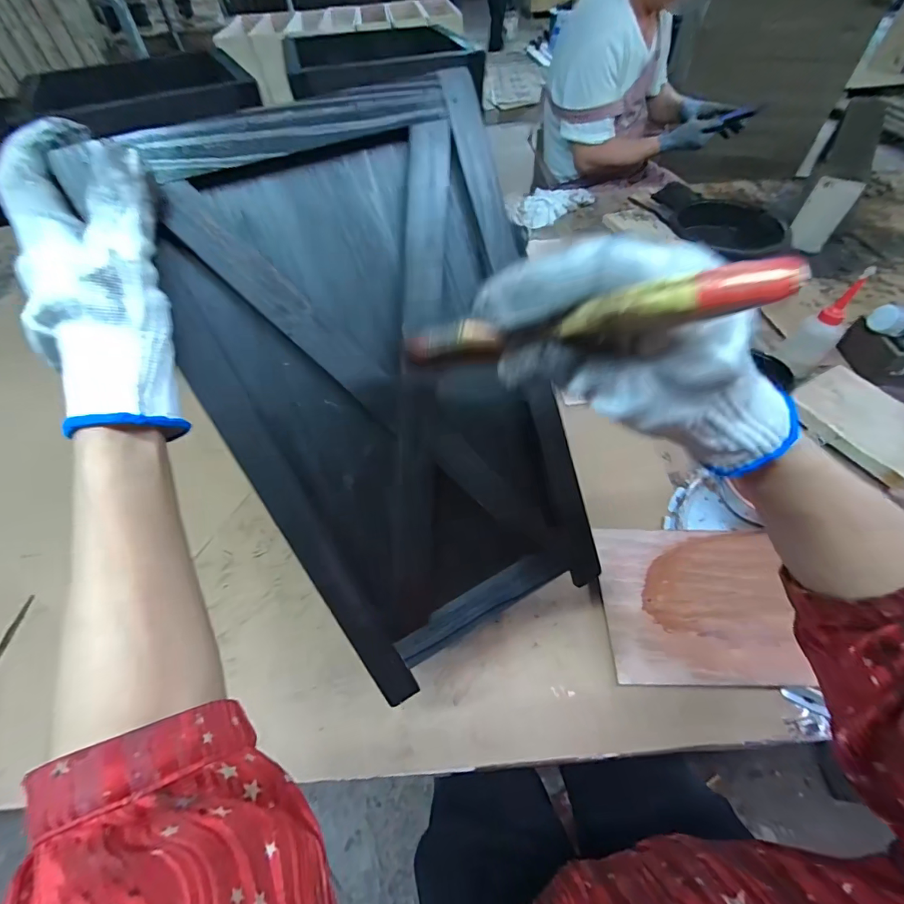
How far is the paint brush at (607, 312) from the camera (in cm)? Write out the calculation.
Edge pixels: (407, 358), (809, 273)
Physical size across the line of sight ≈ 16.4 cm
Size in pixels = √((809 − 407)² + (358 − 273)²) = 411 px
Focal length ≈ 420 px
Distance = focal length × physical size ÷ size in pixels = 420 × 16.4 ÷ 411 = 16.8 cm
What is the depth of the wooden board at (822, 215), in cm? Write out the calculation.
Edge pixels: (845, 179), (798, 251)
Physical size across the line of sight ≈ 17.1 cm
Size in pixels = √((845 − 798)² + (251 − 179)²) = 86 px
Distance = focal length × physical size ÷ size in pixels = 420 × 17.1 ÷ 86 = 83.5 cm
